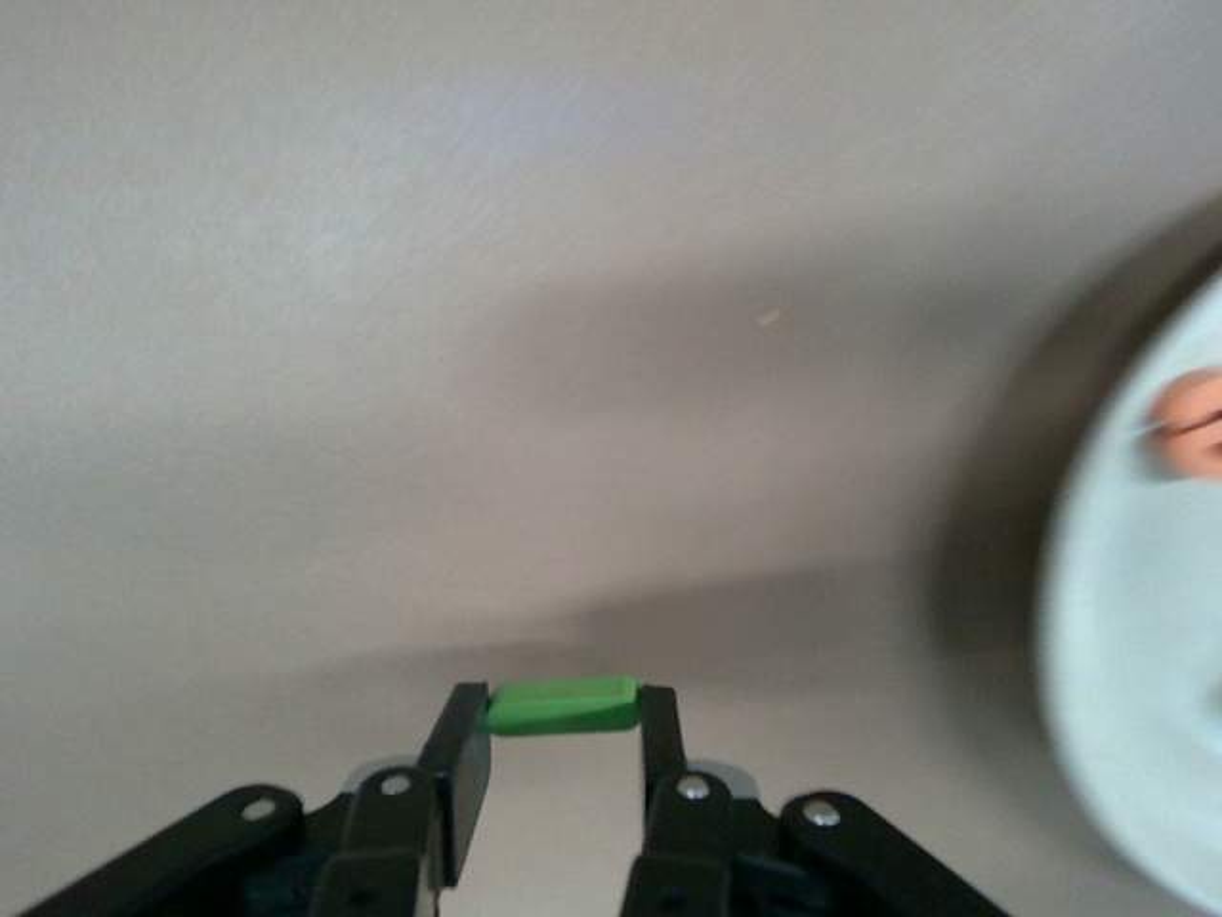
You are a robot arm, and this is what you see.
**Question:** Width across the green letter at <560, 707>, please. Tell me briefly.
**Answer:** A gripper closing on the green letter at <560, 707> needs an opening of about 1.1 centimetres.

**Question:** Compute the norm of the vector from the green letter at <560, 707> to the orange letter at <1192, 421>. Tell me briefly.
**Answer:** Going straight from the green letter at <560, 707> to the orange letter at <1192, 421> covers 15.2 centimetres.

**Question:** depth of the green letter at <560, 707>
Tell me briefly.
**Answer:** The range from the camera to the green letter at <560, 707> is 14.9 centimetres.

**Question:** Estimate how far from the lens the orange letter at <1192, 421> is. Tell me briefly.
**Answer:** Relative to the camera, the orange letter at <1192, 421> sits at a depth of 16.3 centimetres.

